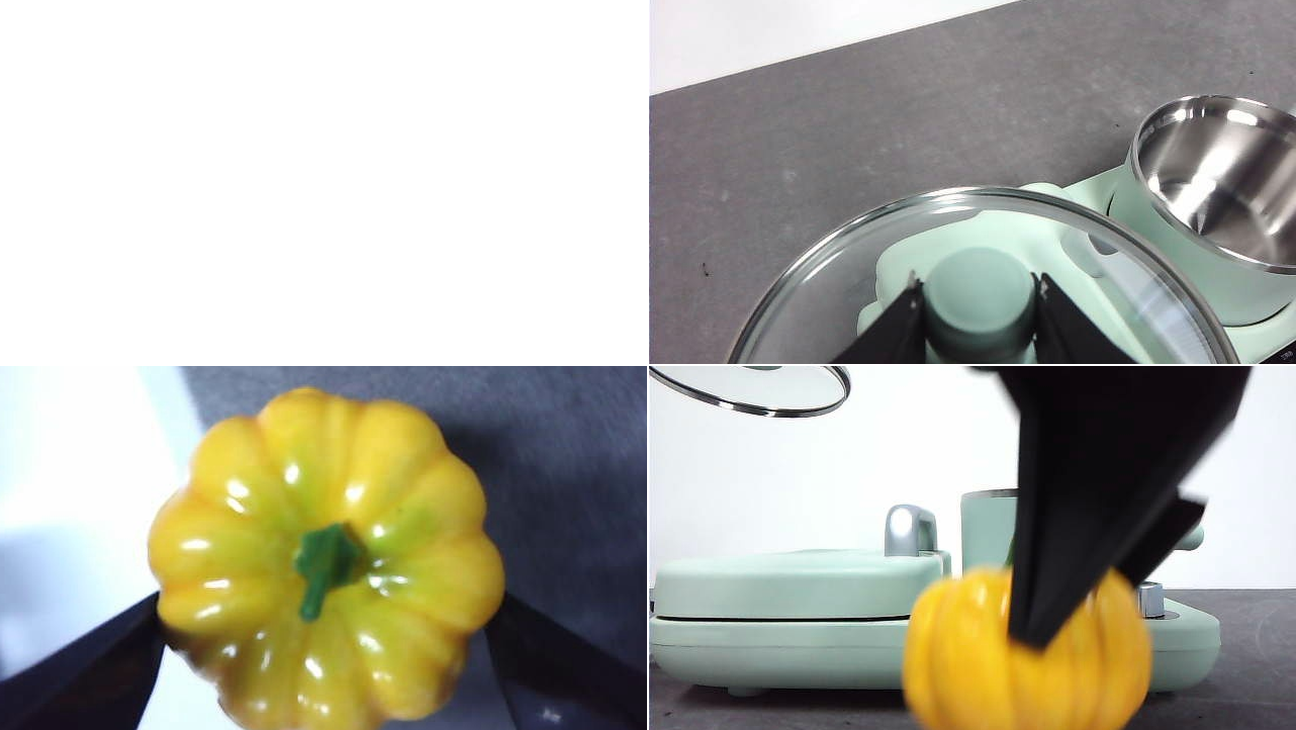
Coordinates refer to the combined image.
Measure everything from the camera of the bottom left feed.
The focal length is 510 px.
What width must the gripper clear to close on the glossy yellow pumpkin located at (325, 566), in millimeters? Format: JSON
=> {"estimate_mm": 67}
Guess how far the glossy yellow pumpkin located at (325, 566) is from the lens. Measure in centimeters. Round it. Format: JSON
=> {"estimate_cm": 9}
